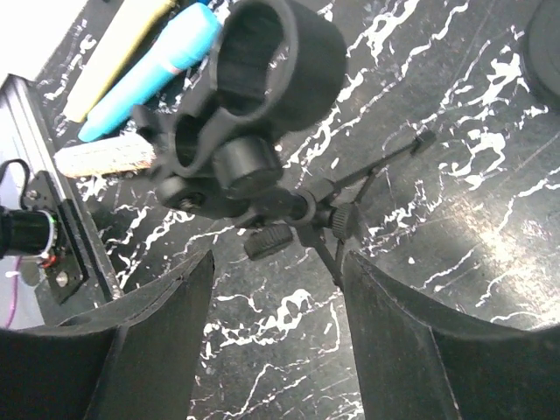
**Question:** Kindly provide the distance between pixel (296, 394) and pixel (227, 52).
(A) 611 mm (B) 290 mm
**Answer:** (B)

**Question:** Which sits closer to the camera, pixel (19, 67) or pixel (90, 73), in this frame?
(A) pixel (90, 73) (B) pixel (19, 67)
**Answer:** (A)

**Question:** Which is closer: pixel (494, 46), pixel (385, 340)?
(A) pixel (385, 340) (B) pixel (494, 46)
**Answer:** (A)

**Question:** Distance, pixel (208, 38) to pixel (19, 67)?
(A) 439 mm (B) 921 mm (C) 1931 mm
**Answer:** (A)

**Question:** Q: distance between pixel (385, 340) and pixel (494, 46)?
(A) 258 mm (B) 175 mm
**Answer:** (A)

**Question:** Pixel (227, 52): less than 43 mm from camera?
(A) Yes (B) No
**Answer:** (B)

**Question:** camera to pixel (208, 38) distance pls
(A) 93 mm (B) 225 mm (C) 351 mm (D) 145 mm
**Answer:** (C)

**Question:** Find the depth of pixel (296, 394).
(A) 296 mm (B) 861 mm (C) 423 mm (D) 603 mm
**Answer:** (A)

